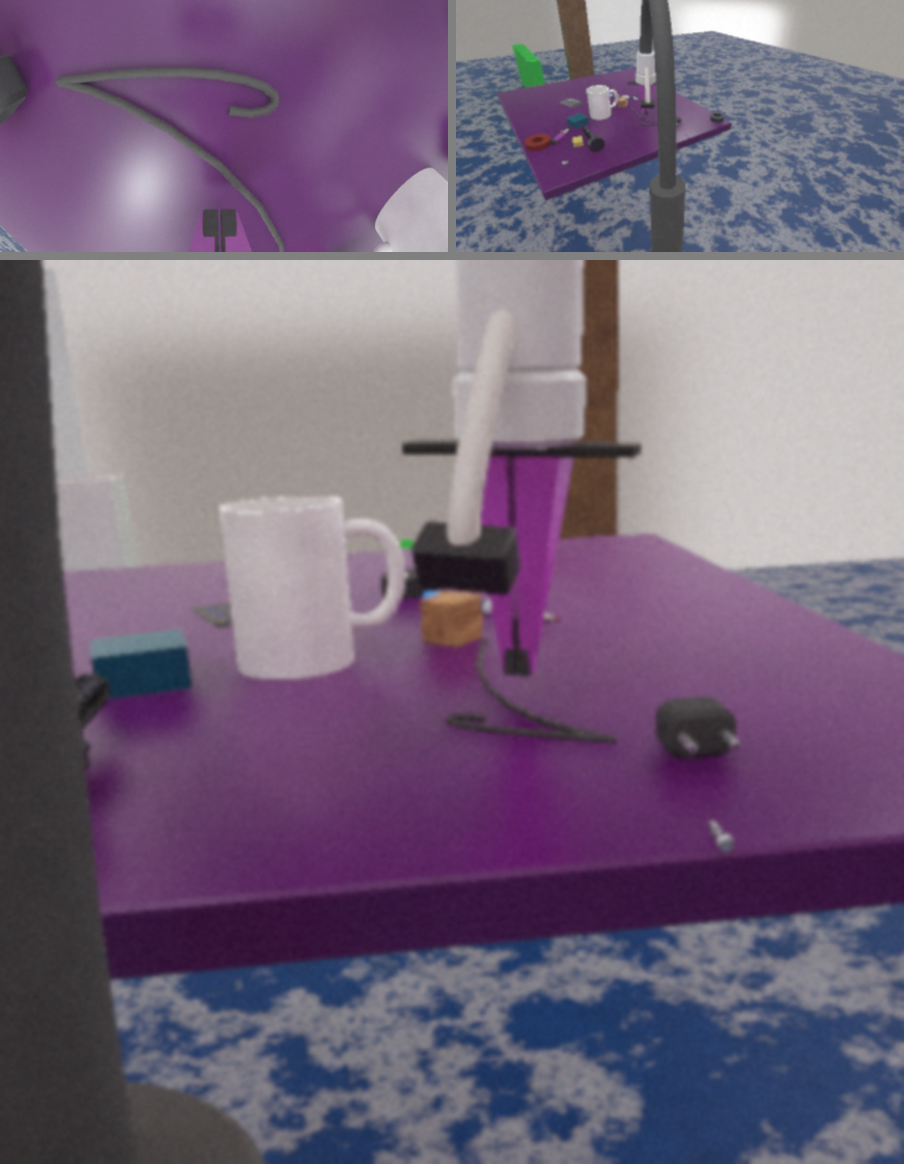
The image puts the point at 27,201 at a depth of 10 centimeters.
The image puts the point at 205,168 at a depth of 10 centimeters.
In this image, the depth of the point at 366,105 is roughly 9 centimeters.
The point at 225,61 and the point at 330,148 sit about 7 centimeters from each other.
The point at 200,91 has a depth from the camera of 8 centimeters.
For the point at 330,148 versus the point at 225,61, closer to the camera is the point at 225,61.
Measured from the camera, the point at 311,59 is 8 centimeters away.
